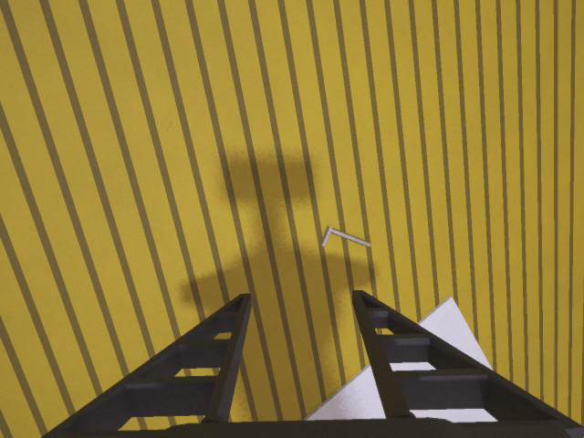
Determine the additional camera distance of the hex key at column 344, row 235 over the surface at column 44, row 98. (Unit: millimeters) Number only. 56
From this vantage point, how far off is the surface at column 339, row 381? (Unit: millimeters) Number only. 254
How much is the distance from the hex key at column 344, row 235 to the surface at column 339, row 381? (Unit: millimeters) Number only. 101
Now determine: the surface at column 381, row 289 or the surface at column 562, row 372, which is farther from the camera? surface at column 562, row 372
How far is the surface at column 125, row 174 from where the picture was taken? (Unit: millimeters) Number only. 191
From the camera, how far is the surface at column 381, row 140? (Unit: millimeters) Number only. 230
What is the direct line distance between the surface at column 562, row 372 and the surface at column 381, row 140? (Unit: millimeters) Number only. 264
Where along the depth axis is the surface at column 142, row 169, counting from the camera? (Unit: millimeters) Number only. 193
